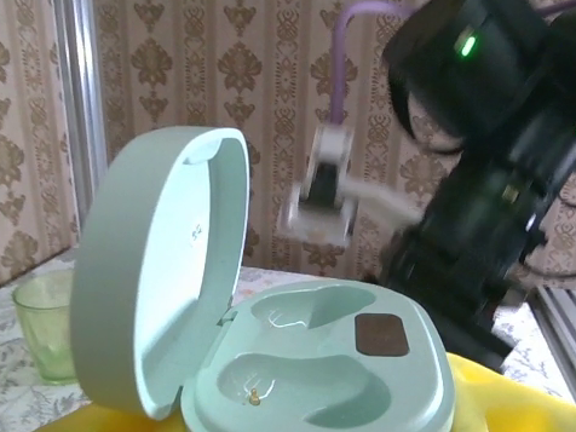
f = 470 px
Q1. Find the charging case and give the pixel.
A1. (323, 380)

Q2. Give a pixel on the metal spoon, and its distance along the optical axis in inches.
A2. Not found

